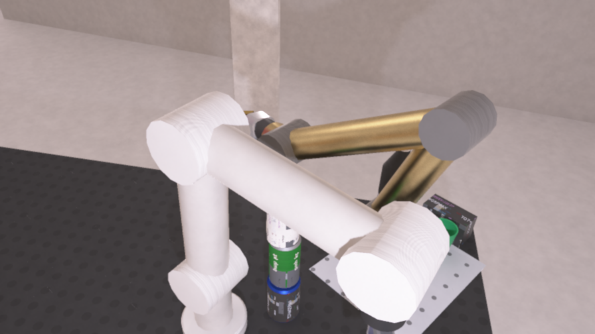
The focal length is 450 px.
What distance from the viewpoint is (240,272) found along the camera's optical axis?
909mm

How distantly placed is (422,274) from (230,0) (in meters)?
1.820

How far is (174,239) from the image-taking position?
1222 millimetres

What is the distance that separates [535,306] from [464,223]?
3.657 ft

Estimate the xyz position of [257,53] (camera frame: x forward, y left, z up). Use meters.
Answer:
(2.183, 0.195, 0.553)

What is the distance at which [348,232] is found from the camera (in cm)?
57.7

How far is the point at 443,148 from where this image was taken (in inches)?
30.24

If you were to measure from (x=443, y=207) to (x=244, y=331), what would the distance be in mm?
632

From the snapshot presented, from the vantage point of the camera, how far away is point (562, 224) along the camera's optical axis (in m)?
2.444

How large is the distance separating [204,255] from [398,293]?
0.402 meters

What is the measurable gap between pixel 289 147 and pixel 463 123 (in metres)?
0.381

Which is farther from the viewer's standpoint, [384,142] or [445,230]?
[384,142]

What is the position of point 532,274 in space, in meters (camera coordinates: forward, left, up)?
(2.147, -1.125, -0.516)

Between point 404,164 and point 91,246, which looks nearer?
point 404,164

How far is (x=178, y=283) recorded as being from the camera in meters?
0.877

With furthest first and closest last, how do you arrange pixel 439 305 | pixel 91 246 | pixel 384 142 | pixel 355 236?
pixel 91 246 > pixel 439 305 > pixel 384 142 > pixel 355 236

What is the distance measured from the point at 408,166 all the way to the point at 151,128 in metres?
0.478

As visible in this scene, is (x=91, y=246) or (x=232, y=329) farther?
(x=91, y=246)

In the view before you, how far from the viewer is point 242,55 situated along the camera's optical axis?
2203mm

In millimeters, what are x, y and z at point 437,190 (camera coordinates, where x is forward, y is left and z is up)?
(2647, -827, -139)

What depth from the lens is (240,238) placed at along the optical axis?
123.2 centimetres

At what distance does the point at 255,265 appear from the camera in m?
1.158

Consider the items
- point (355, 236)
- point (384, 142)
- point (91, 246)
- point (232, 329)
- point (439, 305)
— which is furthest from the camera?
point (91, 246)
